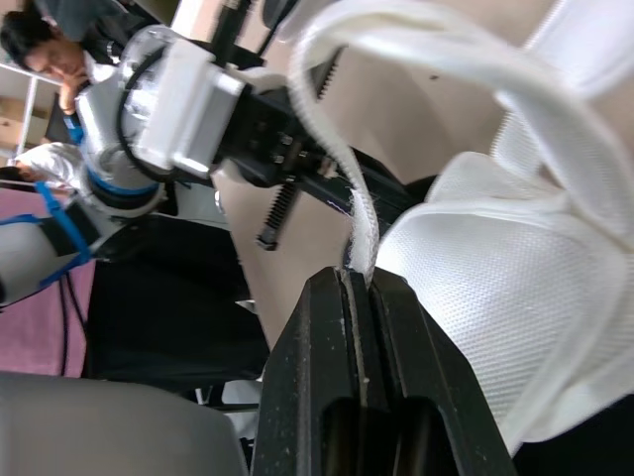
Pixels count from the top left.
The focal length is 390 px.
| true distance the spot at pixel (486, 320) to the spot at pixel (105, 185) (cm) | 27.6 |
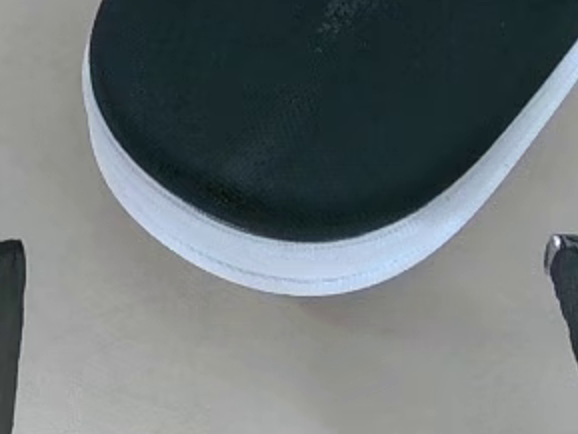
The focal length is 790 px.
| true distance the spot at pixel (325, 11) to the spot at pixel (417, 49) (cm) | 1.5 |
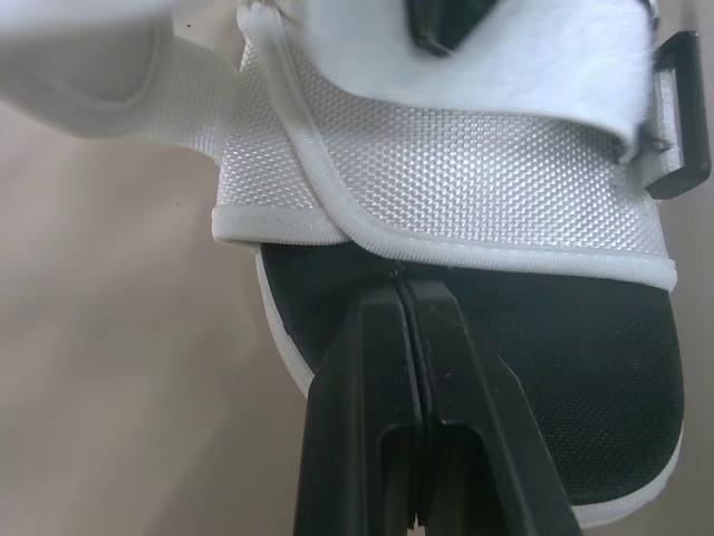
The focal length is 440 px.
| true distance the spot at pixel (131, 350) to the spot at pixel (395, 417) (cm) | 8.3 |
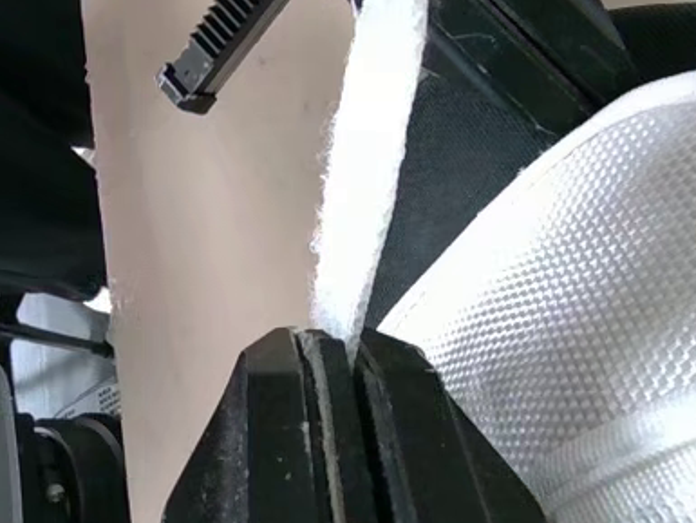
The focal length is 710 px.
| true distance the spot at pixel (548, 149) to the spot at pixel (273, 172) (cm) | 10.2 |
